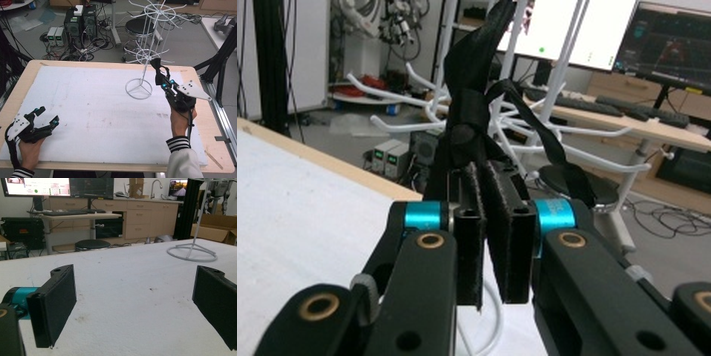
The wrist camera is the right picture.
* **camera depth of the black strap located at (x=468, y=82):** 0.6 ft
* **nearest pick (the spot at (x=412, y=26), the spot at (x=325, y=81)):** the spot at (x=325, y=81)
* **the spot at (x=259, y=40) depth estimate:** 3.7 ft
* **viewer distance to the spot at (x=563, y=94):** 5.8 ft
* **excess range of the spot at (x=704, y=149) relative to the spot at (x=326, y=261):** 3.3 ft
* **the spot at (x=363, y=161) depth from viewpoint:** 6.6 ft
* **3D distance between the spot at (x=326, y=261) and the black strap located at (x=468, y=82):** 0.9 ft
